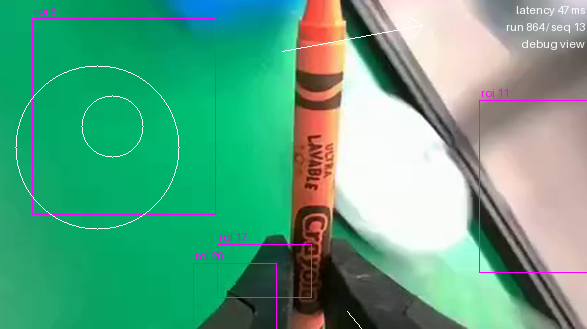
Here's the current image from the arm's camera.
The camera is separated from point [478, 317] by 37.0 centimeters.
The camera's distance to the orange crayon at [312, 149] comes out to 8.3 centimeters.
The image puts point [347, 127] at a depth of 37.1 centimeters.
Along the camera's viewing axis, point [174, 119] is 34.6 centimeters out.
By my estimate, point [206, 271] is 30.1 centimeters from the camera.
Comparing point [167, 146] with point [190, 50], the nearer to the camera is point [167, 146].
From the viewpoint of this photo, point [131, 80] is 34.7 centimeters away.
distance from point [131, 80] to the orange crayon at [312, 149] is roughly 30.0 centimeters
